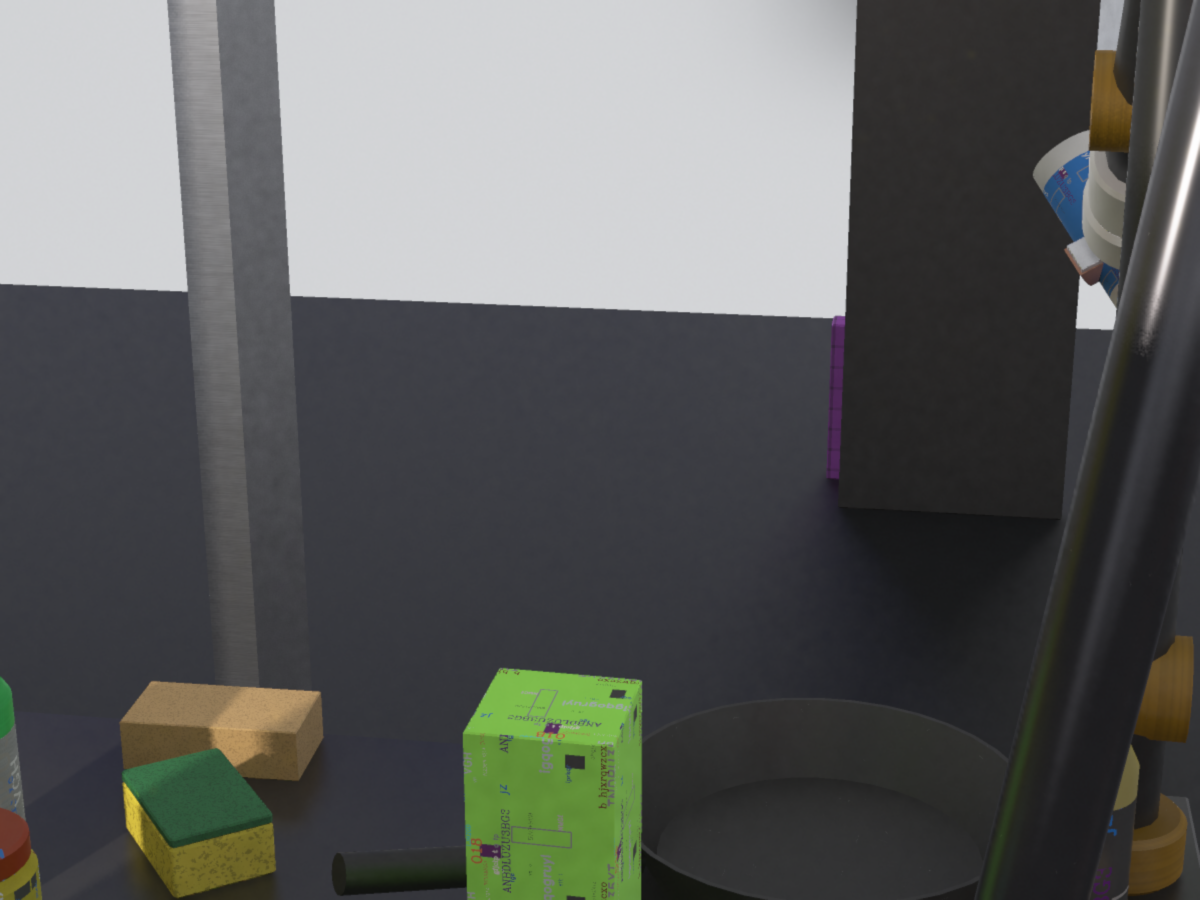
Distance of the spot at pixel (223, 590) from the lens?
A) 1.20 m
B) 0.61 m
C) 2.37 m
C
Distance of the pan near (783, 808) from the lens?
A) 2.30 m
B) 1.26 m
B
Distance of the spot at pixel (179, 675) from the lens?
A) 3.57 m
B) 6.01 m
A
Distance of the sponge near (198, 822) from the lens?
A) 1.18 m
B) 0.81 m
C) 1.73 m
A
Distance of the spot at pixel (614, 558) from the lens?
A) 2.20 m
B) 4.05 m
B
